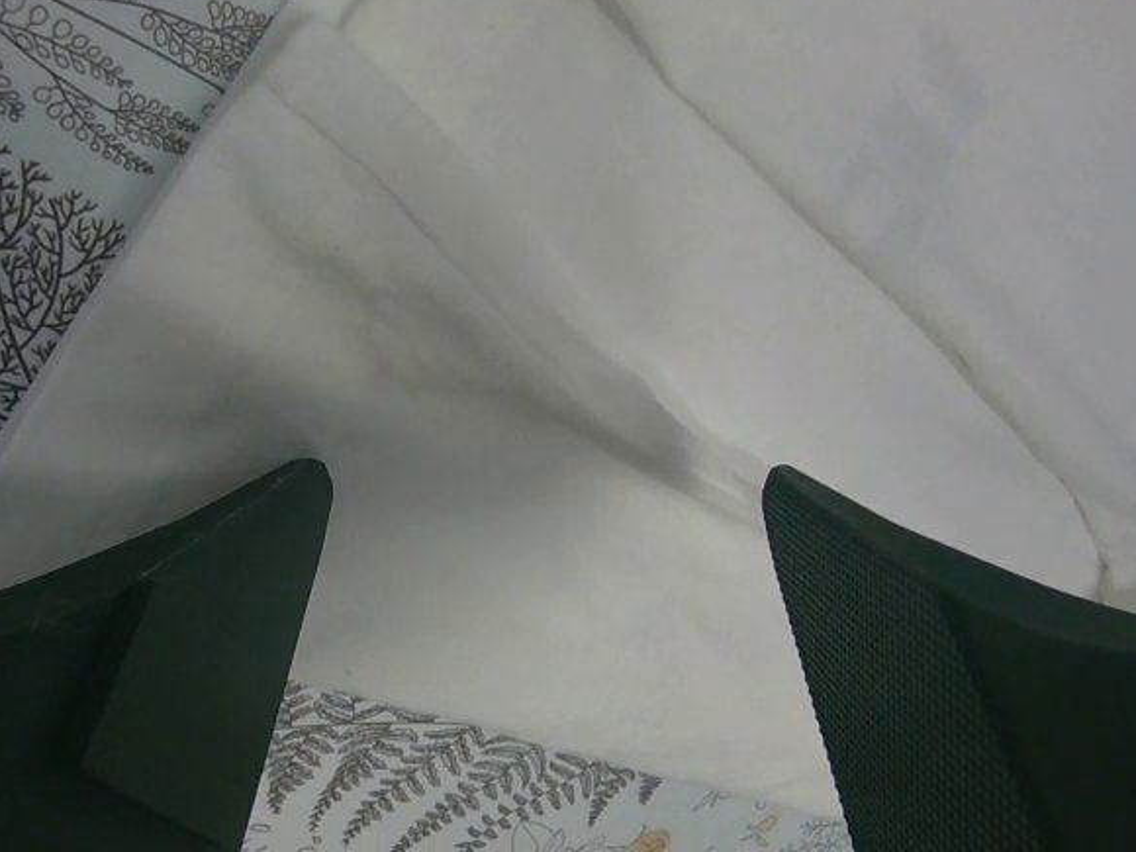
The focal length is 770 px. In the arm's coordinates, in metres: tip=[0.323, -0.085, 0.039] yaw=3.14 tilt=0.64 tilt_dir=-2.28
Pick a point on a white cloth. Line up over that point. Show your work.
White cloth: pixel (455, 263)
Where the gripper would land: (496, 435)
Offset right in the image ≈ -0.008 m
Offset up in the image ≈ 0.039 m
Image right, in the arm's axes = (cos(yaw), sin(yaw)) = (cos(3.14), sin(3.14)) = (-1.000, 0.002)
Image up, in the arm's axes = (-sin(yaw), cos(yaw)) = (-0.002, -1.000)
Move = offset right * image right + offset up * image up = -0.008 * (-1.000, 0.002) + 0.039 * (-0.002, -1.000) = (0.008, -0.039) m
Target = tip + move = (0.323, -0.085) + (0.008, -0.039) = (0.331, -0.124) m
Length of the move = sqrt(0.008^2 + (-0.039)^2) = 0.040 m
Lined up to begin with (within 0.02 m)? 0.040 >= 0.02, so no
